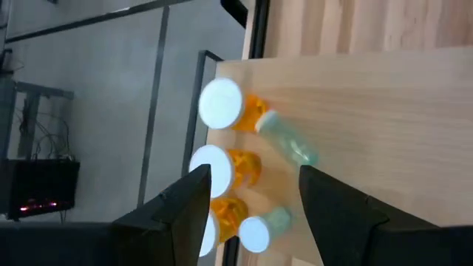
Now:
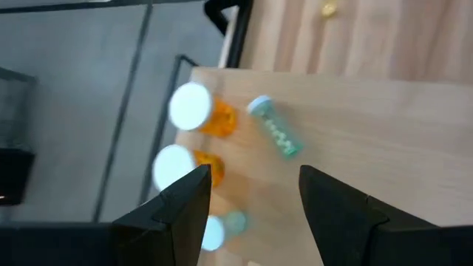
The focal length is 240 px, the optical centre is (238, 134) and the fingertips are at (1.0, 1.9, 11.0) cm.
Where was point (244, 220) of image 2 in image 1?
[287, 217]
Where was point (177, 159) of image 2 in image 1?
[213, 160]
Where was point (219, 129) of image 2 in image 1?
[252, 124]
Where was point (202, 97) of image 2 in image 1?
[232, 93]
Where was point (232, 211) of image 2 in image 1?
[274, 209]
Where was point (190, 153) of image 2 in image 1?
[225, 152]
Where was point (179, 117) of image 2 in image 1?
[211, 117]
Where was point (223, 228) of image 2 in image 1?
[267, 227]
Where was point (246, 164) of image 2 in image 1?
[284, 158]
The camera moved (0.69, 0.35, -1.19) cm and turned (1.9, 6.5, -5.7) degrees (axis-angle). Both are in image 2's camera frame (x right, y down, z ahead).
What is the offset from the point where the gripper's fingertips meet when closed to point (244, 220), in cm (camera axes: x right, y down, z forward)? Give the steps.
Same point in image 1: (287, 217)
Lens distortion: small
With the camera's turn undone = (287, 217) rotated by (-1.9, -6.5, 5.7) degrees = (251, 228)
Shift in y = 228 − 220 = 8 px, too small to triangulate
Depth ≈ 23.7 cm
Right of the camera = (x − centre x) × depth / focal length = (244 − 238) × 23.7 / 240 = 0.6 cm
Down from the camera = (y − centre y) × depth / focal length = (220 − 134) × 23.7 / 240 = 8.5 cm
From the fingertips = (right, down, depth) − fingertips = (0.6, 8.5, 23.7) − (1.0, 1.9, 11.0) = (-0.4, 6.6, 12.7) cm
Would the fingertips close on that exact spot? no
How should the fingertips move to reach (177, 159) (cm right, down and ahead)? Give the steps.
Same point in image 1: (213, 160)
Lens distortion: small
With the camera's turn undone = (213, 160) rotated by (-1.9, -6.5, 5.7) degrees = (182, 165)
Shift in y = 165 − 159 = 6 px, too small to triangulate
Depth ≈ 20.8 cm
Right of the camera = (x − centre x) × depth / focal length = (177 − 238) × 20.8 / 240 = -5.3 cm
Down from the camera = (y − centre y) × depth / focal length = (159 − 134) × 20.8 / 240 = 2.2 cm
From the fingertips = (right, down, depth) − fingertips = (-5.3, 2.2, 20.8) − (1.0, 1.9, 11.0) = (-6.3, 0.3, 9.8) cm
Would the fingertips close on that exact spot? no
